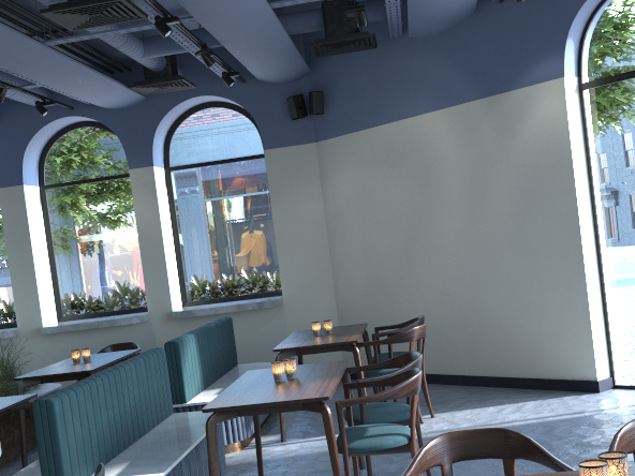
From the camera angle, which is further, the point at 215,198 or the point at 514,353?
the point at 215,198

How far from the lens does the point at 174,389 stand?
7337 mm

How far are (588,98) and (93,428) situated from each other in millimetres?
5153

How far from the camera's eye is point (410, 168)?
379 inches

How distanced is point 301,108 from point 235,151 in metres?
1.15

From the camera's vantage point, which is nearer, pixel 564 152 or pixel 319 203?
pixel 564 152

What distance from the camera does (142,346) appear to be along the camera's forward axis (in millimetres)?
10950

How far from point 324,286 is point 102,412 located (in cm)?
549

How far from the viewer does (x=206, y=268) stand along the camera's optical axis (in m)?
11.4

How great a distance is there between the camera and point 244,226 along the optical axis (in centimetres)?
1132

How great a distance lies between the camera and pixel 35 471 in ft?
17.8

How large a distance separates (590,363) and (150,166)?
5.39m

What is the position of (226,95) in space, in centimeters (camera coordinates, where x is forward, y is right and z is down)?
(1083, -103, -160)

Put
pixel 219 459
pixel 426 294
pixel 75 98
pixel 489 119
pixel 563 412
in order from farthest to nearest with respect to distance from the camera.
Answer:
pixel 75 98, pixel 426 294, pixel 489 119, pixel 563 412, pixel 219 459

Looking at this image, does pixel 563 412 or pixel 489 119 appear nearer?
pixel 563 412

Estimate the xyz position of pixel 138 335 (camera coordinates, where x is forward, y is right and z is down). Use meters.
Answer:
(10.95, -2.08, 1.13)

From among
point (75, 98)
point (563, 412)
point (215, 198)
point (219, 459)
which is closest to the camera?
point (219, 459)

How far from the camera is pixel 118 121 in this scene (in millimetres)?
10956

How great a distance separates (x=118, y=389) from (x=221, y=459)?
1.07 meters

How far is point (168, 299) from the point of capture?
10.9 meters

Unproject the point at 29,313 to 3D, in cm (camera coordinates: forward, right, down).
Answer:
(1108, -341, 89)

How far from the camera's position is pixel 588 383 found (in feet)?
26.9

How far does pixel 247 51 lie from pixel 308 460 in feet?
12.8
